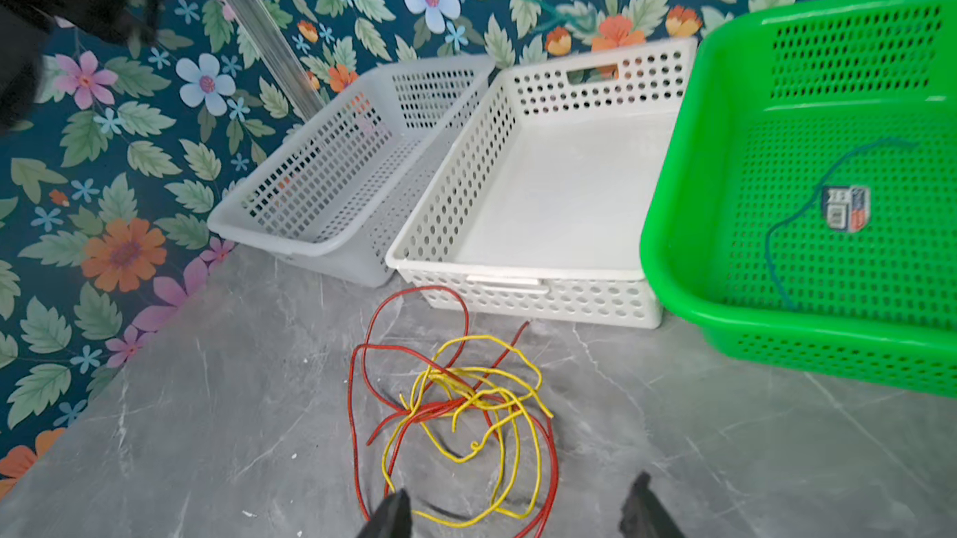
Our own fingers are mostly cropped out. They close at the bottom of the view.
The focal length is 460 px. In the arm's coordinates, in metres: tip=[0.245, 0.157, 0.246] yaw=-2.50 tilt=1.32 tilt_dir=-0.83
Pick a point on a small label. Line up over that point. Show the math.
Small label: at (844, 200)
Spot straight below the gripper: below the picture
Error right in the picture ≈ 0.223 m
Error up in the picture ≈ 0.287 m
Picture right, in the arm's axes = (cos(yaw), sin(yaw)) = (cos(-2.50), sin(-2.50)) = (-0.801, -0.598)
Picture up, in the arm's axes = (-sin(yaw), cos(yaw)) = (0.598, -0.801)
Move = error right · picture right + error up · picture up = 0.223 · (-0.801, -0.598) + 0.287 · (0.598, -0.801) = (-0.007, -0.363) m
Goal = tip + move = (0.245, 0.157) + (-0.007, -0.363) = (0.238, -0.206) m
Distance to move = √((-0.007)² + (-0.363)²) = 0.363 m
Lined up to begin with (within 0.02 m)? 0.363 ≥ 0.02, so no
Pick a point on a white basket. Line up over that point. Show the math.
White basket: at (527, 220)
Spot straight below the gripper: below the picture
Error right in the picture ≈ -0.056 m
Error up in the picture ≈ 0.376 m
Picture right, in the arm's axes = (cos(yaw), sin(yaw)) = (cos(-2.50), sin(-2.50)) = (-0.801, -0.598)
Picture up, in the arm's axes = (-sin(yaw), cos(yaw)) = (0.598, -0.801)
Move = error right · picture right + error up · picture up = -0.056 · (-0.801, -0.598) + 0.376 · (0.598, -0.801) = (0.270, -0.268) m
Goal = tip + move = (0.245, 0.157) + (0.270, -0.268) = (0.515, -0.111) m
Distance to move = √(0.270² + (-0.268)²) = 0.380 m
Lined up to begin with (within 0.02 m)? 0.380 ≥ 0.02, so no
